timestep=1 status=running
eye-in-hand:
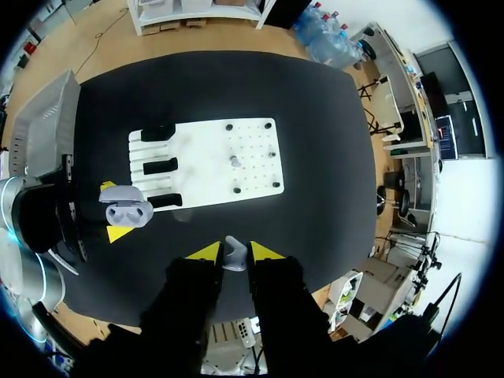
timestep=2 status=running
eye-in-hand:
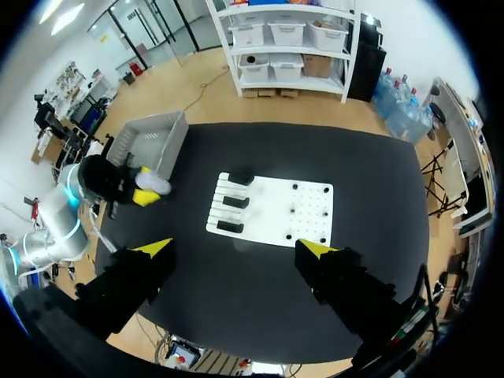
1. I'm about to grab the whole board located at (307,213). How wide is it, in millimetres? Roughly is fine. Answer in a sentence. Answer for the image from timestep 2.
In reality, the whole board located at (307,213) is 160 mm wide.
